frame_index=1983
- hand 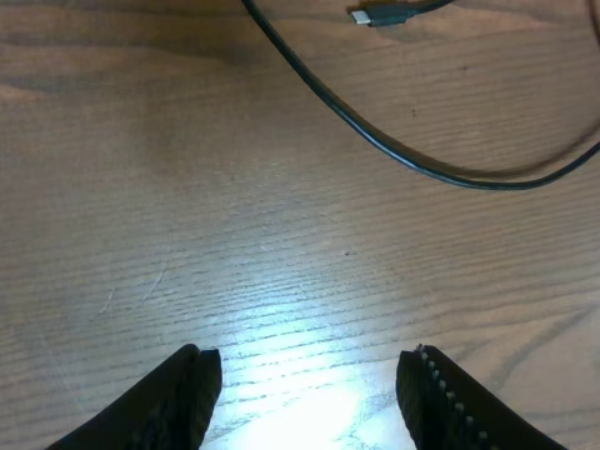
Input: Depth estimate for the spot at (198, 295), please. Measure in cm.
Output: ~21.2 centimetres.
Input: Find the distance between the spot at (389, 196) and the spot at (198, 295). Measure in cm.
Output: ~11.5 centimetres.
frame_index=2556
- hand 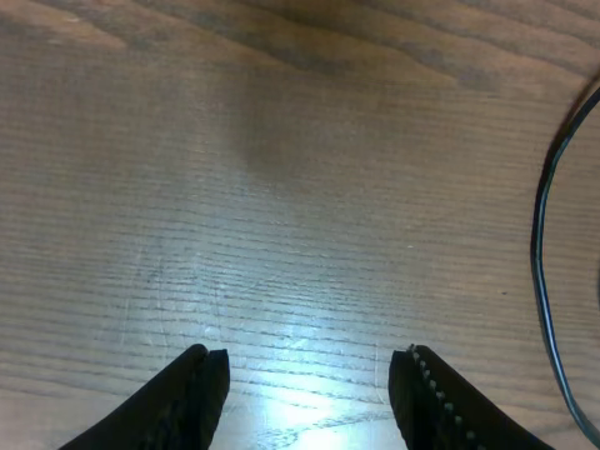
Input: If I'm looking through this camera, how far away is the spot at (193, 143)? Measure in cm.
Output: ~19.8 centimetres.
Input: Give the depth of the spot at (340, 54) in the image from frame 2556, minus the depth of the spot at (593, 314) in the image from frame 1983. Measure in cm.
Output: -6.9 centimetres.
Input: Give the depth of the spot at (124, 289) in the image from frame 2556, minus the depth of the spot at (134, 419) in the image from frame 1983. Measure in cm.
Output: 14.6 centimetres.
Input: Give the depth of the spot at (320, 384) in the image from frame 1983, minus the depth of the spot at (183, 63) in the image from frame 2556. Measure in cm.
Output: 4.2 centimetres.
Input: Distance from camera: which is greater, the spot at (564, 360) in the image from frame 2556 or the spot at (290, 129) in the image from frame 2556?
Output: The spot at (564, 360) in the image from frame 2556.
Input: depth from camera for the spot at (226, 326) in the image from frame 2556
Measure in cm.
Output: ~21.6 centimetres.
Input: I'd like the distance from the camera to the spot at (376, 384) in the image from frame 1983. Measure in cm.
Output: ~23.9 centimetres.
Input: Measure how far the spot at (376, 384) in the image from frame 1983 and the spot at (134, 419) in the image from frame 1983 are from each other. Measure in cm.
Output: ~20.1 centimetres.
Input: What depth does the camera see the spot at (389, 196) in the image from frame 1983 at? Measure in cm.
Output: ~22.3 centimetres.
